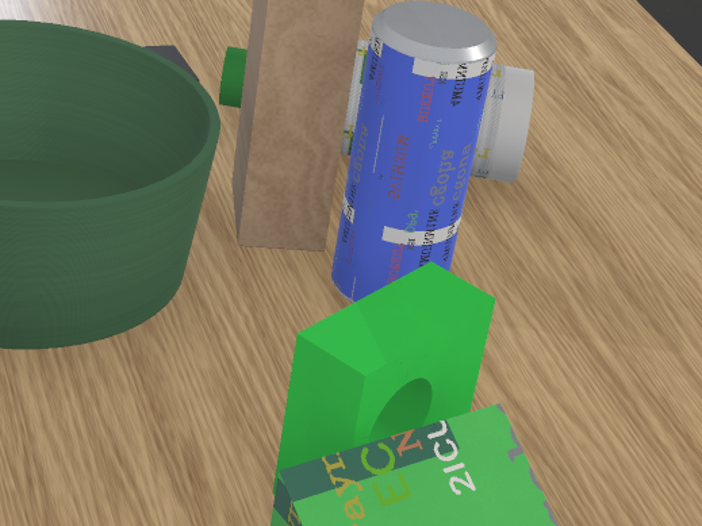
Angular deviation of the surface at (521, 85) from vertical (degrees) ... 71°
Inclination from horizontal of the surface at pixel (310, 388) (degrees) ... 90°
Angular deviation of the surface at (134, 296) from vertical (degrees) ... 7°
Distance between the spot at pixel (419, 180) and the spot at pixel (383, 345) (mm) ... 128 mm
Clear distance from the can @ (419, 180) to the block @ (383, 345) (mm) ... 66 mm
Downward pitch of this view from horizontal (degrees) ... 32°
